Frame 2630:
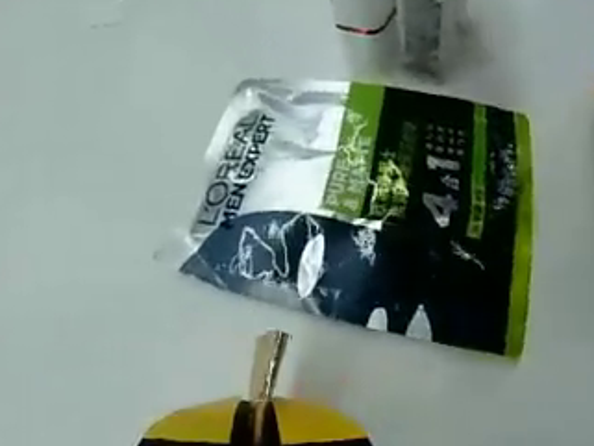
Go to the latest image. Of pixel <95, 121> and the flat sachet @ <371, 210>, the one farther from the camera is pixel <95, 121>.
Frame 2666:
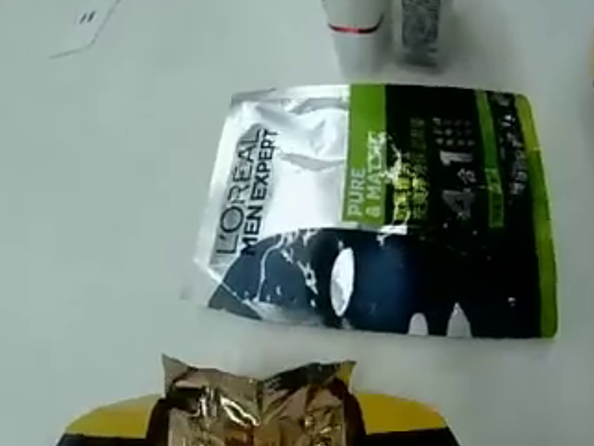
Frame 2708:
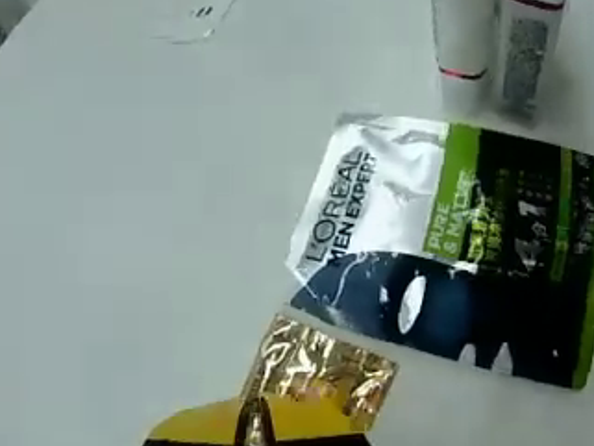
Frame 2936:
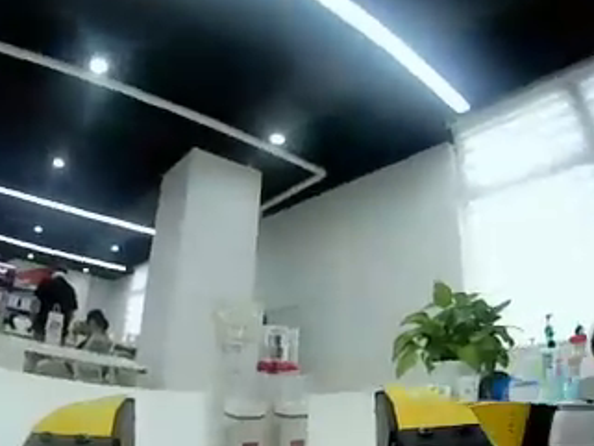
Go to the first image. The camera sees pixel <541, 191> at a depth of 15.0 cm.
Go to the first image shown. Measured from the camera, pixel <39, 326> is 16.3 cm away.
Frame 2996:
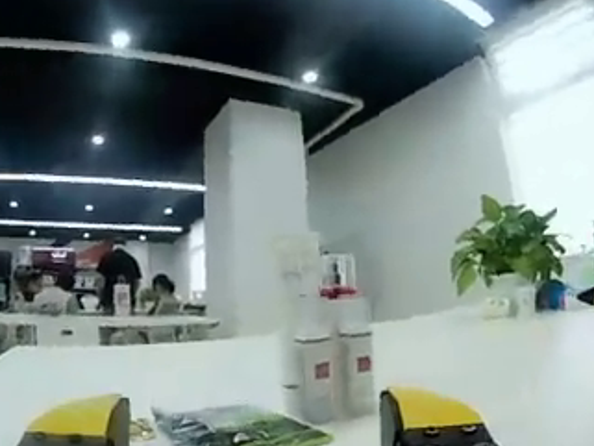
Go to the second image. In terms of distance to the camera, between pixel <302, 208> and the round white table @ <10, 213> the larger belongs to the round white table @ <10, 213>.
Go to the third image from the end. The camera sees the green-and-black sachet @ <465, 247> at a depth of 16.1 cm.
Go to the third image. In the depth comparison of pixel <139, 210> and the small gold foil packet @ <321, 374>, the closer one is the small gold foil packet @ <321, 374>.
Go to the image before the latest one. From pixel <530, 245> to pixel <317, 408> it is 196.9 cm.
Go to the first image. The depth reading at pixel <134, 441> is 13.5 cm.
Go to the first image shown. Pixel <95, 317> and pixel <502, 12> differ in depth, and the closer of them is pixel <95, 317>.
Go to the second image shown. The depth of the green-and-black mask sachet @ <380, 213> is 15.4 cm.
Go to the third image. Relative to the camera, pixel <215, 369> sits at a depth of 17.5 cm.
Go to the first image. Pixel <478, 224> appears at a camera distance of 14.7 cm.
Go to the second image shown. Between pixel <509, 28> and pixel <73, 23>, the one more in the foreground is pixel <509, 28>.
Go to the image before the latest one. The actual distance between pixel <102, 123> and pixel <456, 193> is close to 291.6 cm.
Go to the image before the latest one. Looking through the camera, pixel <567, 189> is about 207.2 cm away.
